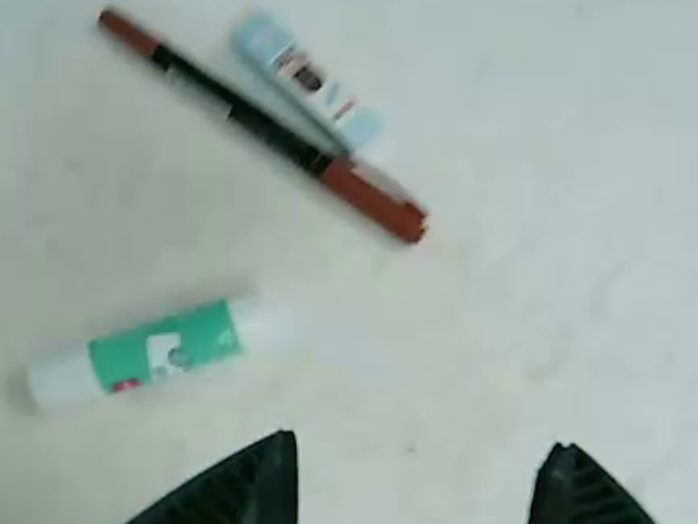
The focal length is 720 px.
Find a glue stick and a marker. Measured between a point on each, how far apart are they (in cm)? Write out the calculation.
Glue stick: pixel (157, 350), depth ≈ 24.4 cm
Marker: pixel (371, 192), depth ≈ 26.1 cm
Gap in the image plane ≈ 9.2 cm
Depth gap = 26.1 - 24.4 = 1.7 cm
Total distance = √(gap in the image plane² + depth gap²) = √(9.2² + 1.7²) = 9.4 cm
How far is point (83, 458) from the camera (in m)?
0.253
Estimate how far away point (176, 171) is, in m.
0.269
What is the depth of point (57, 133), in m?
0.271
